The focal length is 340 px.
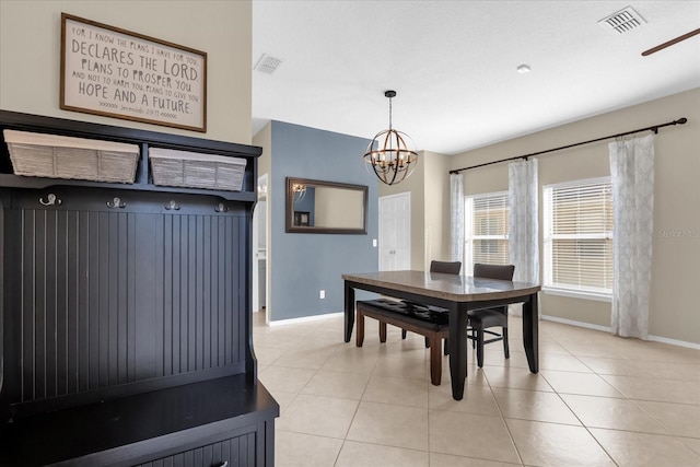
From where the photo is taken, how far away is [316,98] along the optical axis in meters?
3.75

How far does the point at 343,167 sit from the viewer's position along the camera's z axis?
4973 mm

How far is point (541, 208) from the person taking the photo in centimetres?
481

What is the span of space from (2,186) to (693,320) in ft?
17.0

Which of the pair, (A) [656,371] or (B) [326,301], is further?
(B) [326,301]

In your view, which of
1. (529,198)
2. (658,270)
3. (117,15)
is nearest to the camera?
(117,15)

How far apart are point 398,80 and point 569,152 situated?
275 cm

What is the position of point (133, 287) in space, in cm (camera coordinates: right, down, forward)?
(-69, 17, 109)

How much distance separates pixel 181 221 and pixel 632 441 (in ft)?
8.33

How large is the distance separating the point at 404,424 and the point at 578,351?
2.36 m

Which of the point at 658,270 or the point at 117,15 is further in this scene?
the point at 658,270

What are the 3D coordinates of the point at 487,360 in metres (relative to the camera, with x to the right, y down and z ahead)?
(1.28, 1.18, 3.14)

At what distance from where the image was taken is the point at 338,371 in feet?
9.37

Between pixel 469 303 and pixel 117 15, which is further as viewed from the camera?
pixel 469 303

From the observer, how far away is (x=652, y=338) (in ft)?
12.1

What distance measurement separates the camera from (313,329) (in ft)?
13.7

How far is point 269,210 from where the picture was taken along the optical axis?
4398mm

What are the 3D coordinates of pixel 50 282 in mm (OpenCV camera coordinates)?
(-860, 142, 973)

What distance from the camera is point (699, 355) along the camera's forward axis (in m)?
3.21

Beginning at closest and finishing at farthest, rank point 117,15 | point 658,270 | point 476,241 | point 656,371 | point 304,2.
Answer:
point 117,15 < point 304,2 < point 656,371 < point 658,270 < point 476,241

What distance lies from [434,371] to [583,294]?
117 inches

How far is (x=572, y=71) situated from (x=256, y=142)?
396 cm

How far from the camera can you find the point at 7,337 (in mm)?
919
